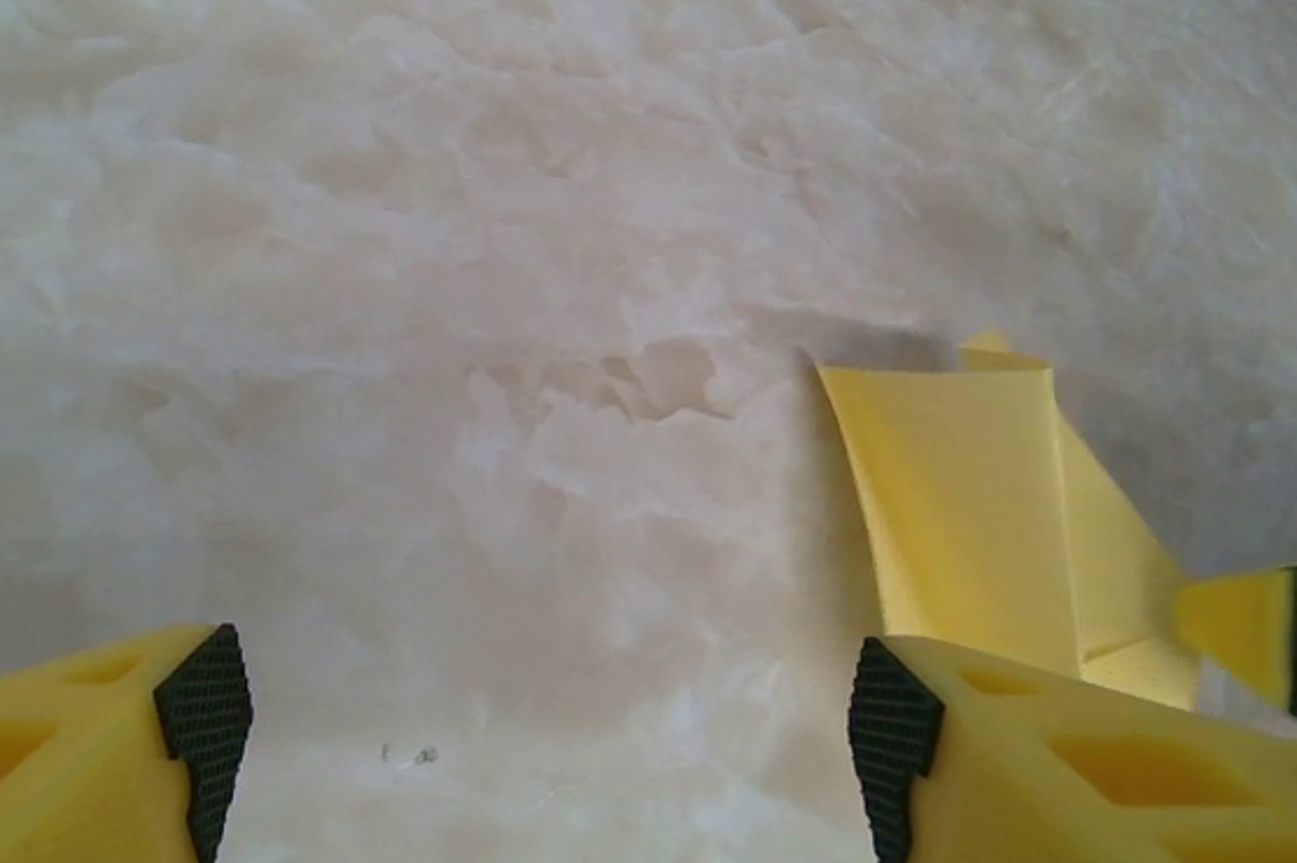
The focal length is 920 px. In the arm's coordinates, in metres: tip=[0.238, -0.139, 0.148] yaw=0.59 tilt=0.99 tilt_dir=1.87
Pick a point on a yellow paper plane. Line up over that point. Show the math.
Yellow paper plane: pixel (980, 521)
Going straight down, the gripper lands at: (310, 746)
Gap right in the picture ≈ 0.172 m
Gap up in the picture ≈ 0.061 m
Picture right, in the arm's axes = (cos(yaw), sin(yaw)) = (cos(0.59), sin(0.59)) = (0.831, 0.556)
Picture up, in the arm's axes = (-sin(yaw), cos(yaw)) = (-0.556, 0.831)
Move = gap right · picture right + gap up · picture up = 0.172 · (0.831, 0.556) + 0.061 · (-0.556, 0.831) = (0.109, 0.146) m
New position = tip + move = (0.238, -0.139) + (0.109, 0.146) = (0.347, 0.007) m
Length of the move = √(0.109² + 0.146²) = 0.182 m
Lined up before the move (within 0.02 m)? 0.182 ≥ 0.02, so no
